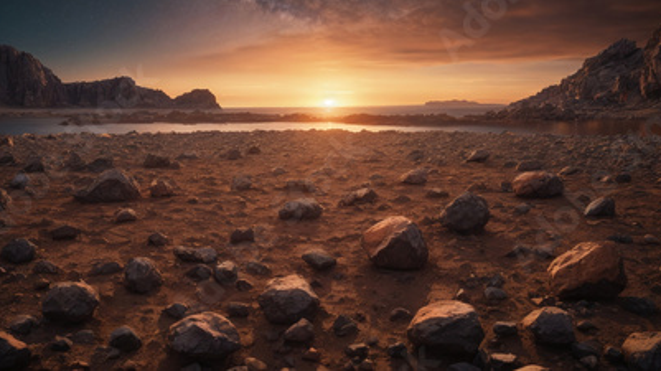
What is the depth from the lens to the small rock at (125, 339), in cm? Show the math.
Edge pixels: (108, 342), (142, 342)
Real size parallel to the image plane ≈ 27.9 cm
Size in the image = 142 - 108 = 34 px
Focal length ≈ 350 px
Distance = focal length · real size / size in the image = 350 · 27.9 / 34 = 287.2 cm
